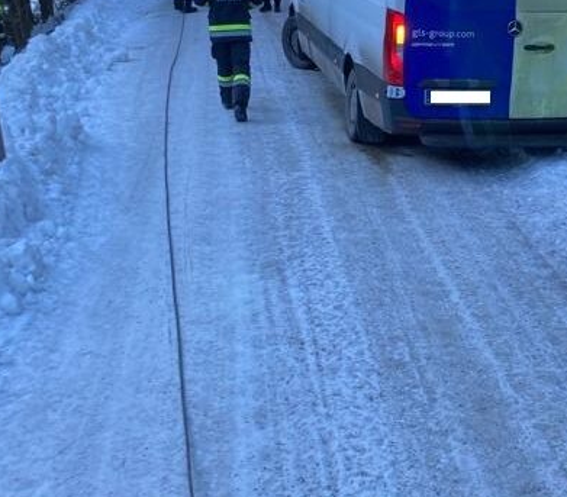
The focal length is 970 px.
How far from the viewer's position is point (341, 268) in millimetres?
6132

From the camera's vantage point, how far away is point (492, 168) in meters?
8.16

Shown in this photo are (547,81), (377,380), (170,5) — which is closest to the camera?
(377,380)

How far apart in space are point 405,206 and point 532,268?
56.4 inches

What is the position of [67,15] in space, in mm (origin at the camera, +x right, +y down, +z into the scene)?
(-3868, -4198, 17632)

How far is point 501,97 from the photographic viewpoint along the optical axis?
25.0ft

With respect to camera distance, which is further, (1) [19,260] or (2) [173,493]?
(1) [19,260]

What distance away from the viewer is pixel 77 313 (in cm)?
568

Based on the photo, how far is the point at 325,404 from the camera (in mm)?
4586

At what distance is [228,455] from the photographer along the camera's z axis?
423cm

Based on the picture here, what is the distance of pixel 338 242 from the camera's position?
6569mm

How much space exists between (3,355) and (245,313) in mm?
1297

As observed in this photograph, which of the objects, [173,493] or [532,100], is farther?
[532,100]

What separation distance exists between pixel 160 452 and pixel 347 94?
5321mm

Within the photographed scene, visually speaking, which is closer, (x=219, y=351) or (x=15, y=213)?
(x=219, y=351)

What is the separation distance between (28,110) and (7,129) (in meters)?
0.97

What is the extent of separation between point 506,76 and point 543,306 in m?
2.67

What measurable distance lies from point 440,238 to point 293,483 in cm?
296

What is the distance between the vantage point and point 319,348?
16.8ft

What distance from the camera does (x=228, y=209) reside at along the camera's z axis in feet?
24.1

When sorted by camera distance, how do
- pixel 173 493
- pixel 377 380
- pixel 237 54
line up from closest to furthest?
pixel 173 493, pixel 377 380, pixel 237 54

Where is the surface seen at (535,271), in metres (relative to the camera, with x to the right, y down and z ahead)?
(1.57, 0.15, 5.98)

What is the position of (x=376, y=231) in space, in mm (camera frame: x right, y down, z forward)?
(646, -121, 6752)
